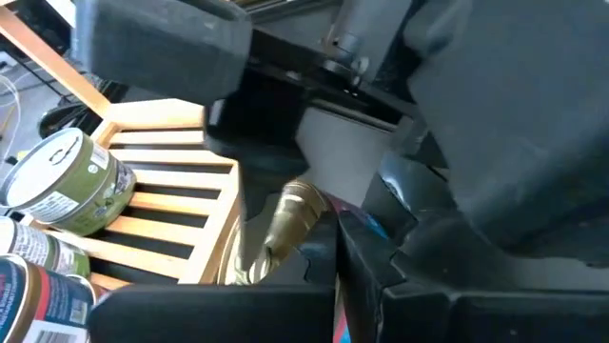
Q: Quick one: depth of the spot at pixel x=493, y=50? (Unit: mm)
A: 65 millimeters
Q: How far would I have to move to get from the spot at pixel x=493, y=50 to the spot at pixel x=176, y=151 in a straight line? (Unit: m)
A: 0.318 meters
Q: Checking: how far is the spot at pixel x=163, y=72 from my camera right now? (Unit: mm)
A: 69 millimeters
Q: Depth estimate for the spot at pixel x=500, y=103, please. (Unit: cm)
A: 6.2 centimeters
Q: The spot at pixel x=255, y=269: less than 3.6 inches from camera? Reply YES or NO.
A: NO
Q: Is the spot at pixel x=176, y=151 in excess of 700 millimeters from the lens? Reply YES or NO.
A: NO
